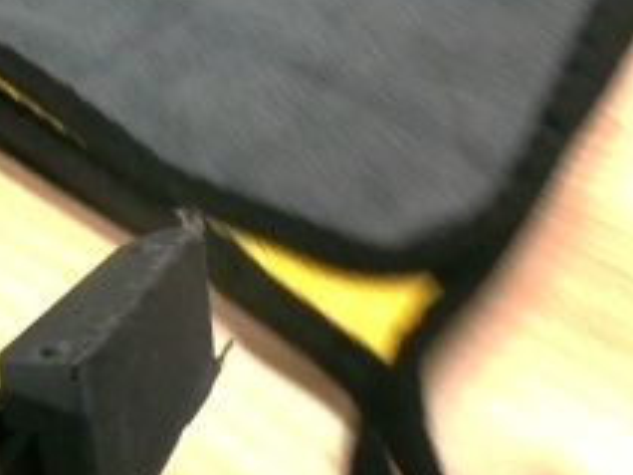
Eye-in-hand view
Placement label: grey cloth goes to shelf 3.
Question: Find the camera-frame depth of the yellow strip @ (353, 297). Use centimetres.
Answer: It's about 15.8cm away.

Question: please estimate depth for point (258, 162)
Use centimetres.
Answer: It's roughly 17.8cm from the lens.

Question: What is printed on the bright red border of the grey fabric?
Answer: The border of the grey fabric is black rather than red, and no printing is visible on it.

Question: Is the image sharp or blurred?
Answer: It is noticeably blurred.

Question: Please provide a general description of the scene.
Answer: Grey fabric with black edging lies over a pale, wood-like surface, with patches of yellow showing between the black edges. A dark, worn, block-like gripper part enters from the lower left. No other distinct objects are plainly visible.

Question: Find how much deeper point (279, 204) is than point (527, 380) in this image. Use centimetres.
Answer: 2.3cm more distance.

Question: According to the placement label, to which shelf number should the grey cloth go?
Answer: Shelf 3.

